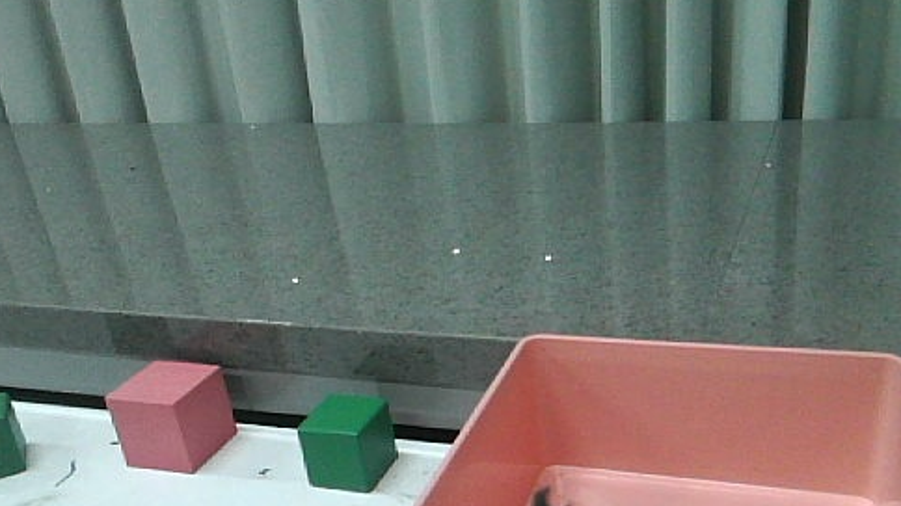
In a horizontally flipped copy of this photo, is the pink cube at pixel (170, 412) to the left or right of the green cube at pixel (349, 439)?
right

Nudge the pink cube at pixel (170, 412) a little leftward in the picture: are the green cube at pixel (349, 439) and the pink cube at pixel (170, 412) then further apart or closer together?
further apart

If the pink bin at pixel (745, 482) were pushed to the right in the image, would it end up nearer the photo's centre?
no

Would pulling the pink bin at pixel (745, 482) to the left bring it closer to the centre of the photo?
yes

